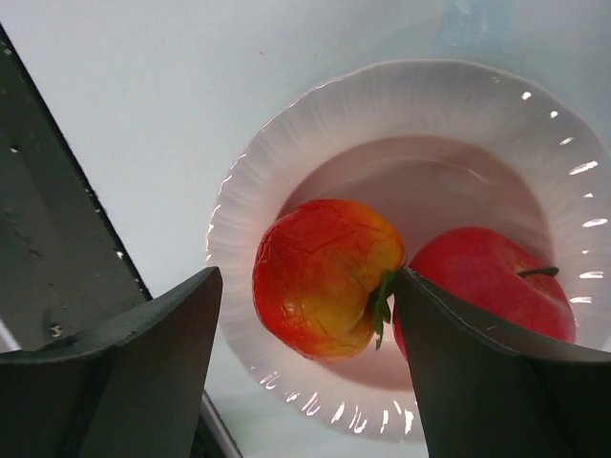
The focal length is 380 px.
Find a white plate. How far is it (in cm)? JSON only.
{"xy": [286, 143], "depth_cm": 17.5}
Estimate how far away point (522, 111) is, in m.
0.159
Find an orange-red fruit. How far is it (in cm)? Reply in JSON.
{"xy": [324, 277], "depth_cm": 14.0}
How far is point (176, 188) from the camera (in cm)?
22.8
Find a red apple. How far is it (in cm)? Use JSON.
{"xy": [487, 281], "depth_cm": 14.8}
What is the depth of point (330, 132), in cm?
17.3
